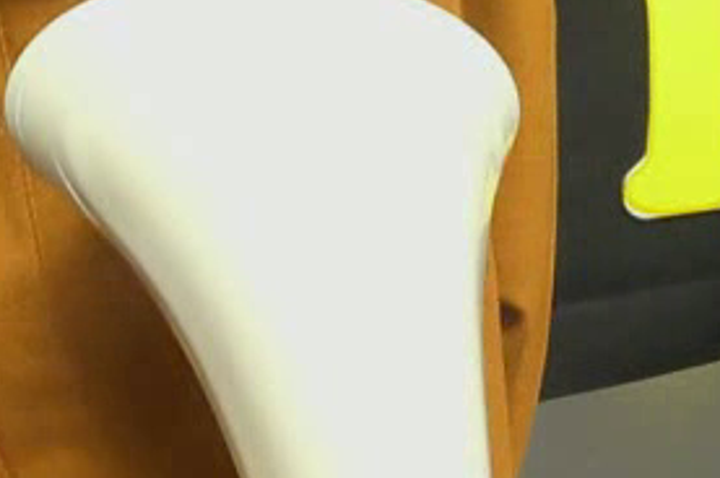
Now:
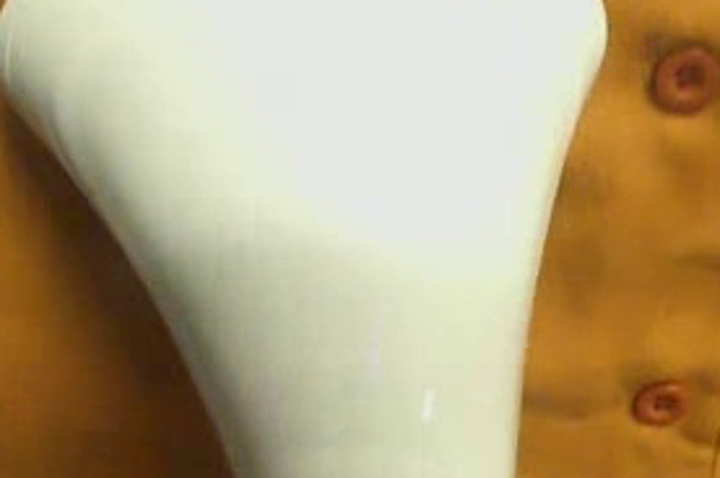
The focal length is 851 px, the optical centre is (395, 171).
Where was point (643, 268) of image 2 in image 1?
out of view
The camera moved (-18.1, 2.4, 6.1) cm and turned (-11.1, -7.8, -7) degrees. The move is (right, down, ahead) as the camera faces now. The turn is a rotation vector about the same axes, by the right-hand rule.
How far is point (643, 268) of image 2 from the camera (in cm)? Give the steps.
Same point in image 1: out of view, so can't triangulate
Depth: about 18.6 cm
